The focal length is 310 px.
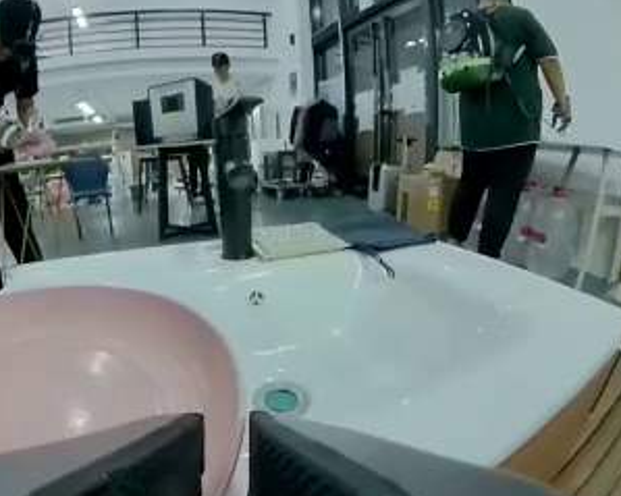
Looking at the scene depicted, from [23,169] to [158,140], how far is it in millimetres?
1531

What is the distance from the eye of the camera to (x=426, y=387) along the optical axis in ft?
0.715

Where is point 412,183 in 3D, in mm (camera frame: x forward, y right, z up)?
(2645, 845, 523)

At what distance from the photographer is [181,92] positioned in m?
2.061

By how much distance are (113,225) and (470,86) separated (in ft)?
10.288

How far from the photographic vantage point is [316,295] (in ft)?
1.286

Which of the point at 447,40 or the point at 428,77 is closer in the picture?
the point at 447,40

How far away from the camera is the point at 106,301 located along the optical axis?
0.168m

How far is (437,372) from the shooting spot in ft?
0.768

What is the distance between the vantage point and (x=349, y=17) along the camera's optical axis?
13.479 feet

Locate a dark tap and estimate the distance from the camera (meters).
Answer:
[233,212], 0.390 meters

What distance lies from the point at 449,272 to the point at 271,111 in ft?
18.063

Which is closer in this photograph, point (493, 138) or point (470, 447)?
point (470, 447)

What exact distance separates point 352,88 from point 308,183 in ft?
5.101

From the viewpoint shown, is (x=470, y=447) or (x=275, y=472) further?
(x=470, y=447)

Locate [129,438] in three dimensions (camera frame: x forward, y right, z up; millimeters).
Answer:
(71, -49, -56)

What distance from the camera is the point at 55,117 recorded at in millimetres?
3604

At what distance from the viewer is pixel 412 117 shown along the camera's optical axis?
367.9cm
